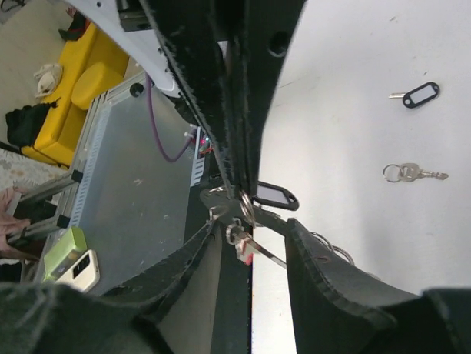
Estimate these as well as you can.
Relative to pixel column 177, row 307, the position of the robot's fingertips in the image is higher.
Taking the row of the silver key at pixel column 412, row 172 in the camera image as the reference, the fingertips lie below it.
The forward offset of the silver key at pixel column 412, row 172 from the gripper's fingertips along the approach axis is 7.4 in.
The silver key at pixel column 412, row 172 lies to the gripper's right.
